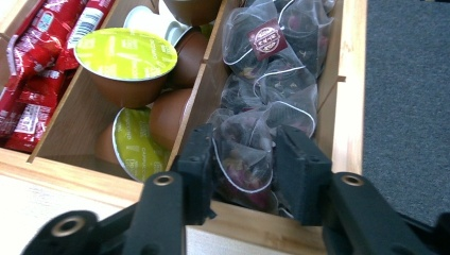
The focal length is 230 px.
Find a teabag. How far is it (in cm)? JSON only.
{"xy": [305, 20], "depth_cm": 14.7}
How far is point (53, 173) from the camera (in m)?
0.108
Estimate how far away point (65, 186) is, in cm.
10.6
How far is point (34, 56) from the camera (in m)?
0.138
